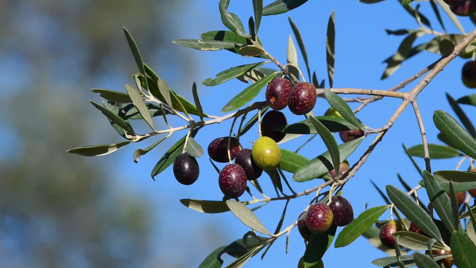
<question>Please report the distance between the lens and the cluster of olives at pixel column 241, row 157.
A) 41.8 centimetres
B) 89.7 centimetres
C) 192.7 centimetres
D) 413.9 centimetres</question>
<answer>A)</answer>
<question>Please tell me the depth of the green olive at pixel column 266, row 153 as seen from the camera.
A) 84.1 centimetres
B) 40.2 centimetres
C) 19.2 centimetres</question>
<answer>B)</answer>
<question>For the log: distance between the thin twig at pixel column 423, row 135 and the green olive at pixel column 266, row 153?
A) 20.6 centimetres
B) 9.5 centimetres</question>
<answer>B)</answer>
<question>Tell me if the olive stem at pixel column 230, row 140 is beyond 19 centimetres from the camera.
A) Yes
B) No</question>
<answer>A)</answer>
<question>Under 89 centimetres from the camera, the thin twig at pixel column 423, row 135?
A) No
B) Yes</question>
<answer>B)</answer>
